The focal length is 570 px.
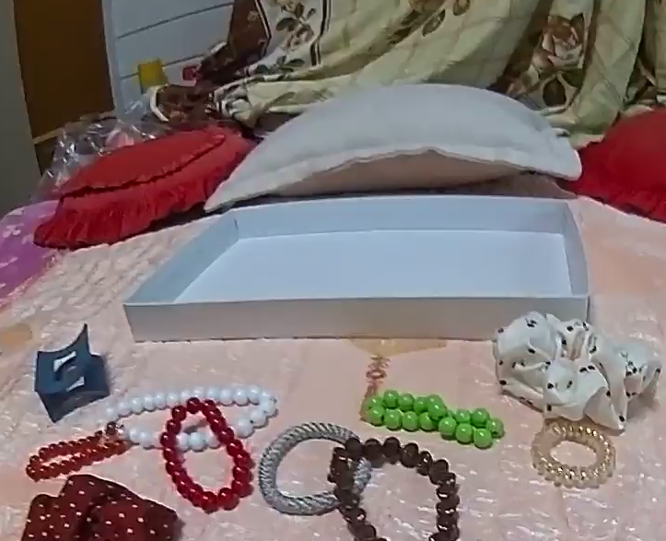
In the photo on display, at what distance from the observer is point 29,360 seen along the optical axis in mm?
450

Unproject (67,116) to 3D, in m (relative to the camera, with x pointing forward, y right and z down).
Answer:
(1.522, -0.792, -0.503)

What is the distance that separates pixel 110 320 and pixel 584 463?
1.332 feet

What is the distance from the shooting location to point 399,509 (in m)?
0.231

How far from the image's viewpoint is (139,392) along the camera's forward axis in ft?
1.187

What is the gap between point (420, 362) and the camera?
1.106 ft

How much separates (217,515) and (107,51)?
4.985ft

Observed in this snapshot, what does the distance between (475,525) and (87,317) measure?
41.5cm

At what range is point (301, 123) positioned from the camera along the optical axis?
2.333ft

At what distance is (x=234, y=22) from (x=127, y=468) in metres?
1.097

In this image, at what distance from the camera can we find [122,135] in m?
1.203

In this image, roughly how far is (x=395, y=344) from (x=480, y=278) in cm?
10.7

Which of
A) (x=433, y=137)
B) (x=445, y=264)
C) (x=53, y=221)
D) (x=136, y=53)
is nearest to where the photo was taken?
(x=445, y=264)

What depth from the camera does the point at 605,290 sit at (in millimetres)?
390

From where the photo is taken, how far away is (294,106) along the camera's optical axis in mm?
1071

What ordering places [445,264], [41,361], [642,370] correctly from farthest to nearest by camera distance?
[445,264], [41,361], [642,370]

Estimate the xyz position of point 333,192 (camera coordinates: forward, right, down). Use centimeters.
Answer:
(69.4, -0.3, -9.6)

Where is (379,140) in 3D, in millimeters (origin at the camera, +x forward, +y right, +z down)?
(627, 44, -146)

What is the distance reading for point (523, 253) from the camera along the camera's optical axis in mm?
467

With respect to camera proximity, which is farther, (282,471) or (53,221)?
(53,221)

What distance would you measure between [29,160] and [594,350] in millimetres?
1807

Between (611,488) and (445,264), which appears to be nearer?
(611,488)
